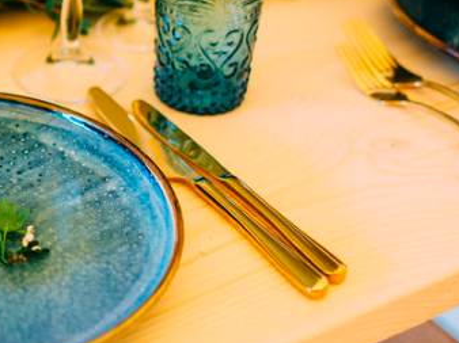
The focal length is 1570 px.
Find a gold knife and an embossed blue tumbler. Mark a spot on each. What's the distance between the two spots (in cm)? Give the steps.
Gold knife: at (226, 206), depth ≈ 89.0 cm
Embossed blue tumbler: at (207, 19), depth ≈ 95.4 cm
Difference across the image ≈ 10.8 cm
Depth difference = 95.4 − 89.0 = 6.4 cm
Total distance = √(difference across the image² + depth difference²) = √(10.8² + 6.4²) = 12.6 cm
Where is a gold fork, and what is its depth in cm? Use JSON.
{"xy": [418, 80], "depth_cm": 100.9}
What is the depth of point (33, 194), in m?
0.880
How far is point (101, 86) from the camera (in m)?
1.008
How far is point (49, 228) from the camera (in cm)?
85.5
